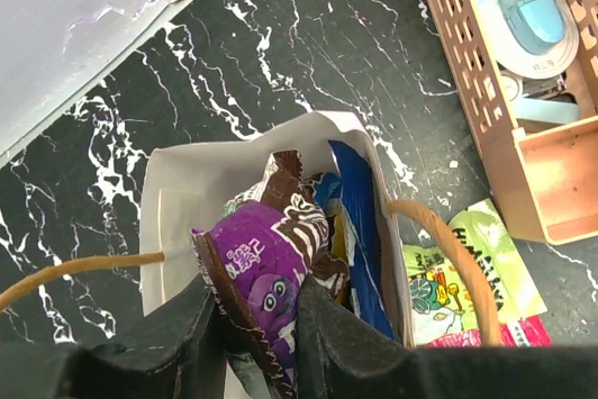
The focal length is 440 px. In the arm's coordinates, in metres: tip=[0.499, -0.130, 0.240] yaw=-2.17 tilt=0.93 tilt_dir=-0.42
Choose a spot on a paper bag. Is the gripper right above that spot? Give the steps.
Paper bag: at (191, 179)
Where the gripper would land: (259, 271)
Error right in the image: about -0.045 m
Error up in the image: about 0.038 m
Image right, in the arm's axes = (cos(yaw), sin(yaw)) = (cos(-2.17), sin(-2.17)) = (-0.564, -0.826)
Image up, in the arm's axes = (-sin(yaw), cos(yaw)) = (0.826, -0.564)
Move = error right * image right + error up * image up = -0.045 * (-0.564, -0.826) + 0.038 * (0.826, -0.564) = (0.057, 0.016) m
New position = tip + move = (0.499, -0.130) + (0.057, 0.016) = (0.556, -0.114) m
Length of the move = sqrt(0.057^2 + 0.016^2) = 0.059 m
Lined up (within 0.02 m)? 0.059 >= 0.02, so no
